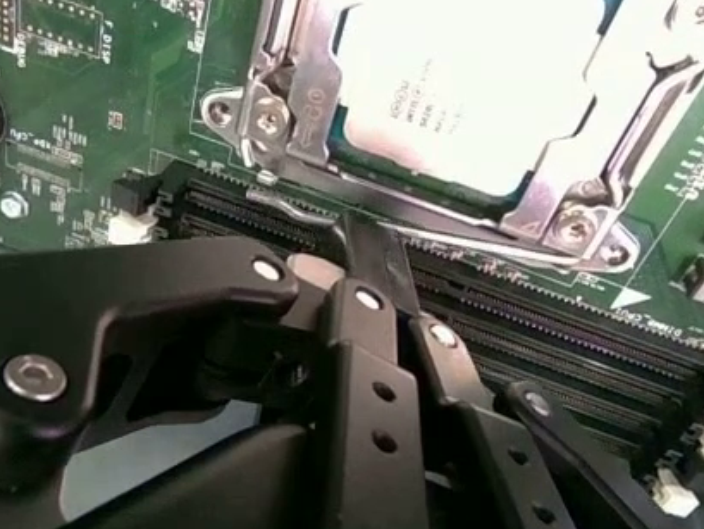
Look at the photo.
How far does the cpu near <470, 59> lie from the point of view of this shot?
13.2 centimetres
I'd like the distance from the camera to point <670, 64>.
13.0 centimetres
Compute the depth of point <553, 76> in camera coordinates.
13.2 centimetres
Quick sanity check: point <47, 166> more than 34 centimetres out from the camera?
no
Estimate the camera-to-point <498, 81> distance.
13.4 centimetres
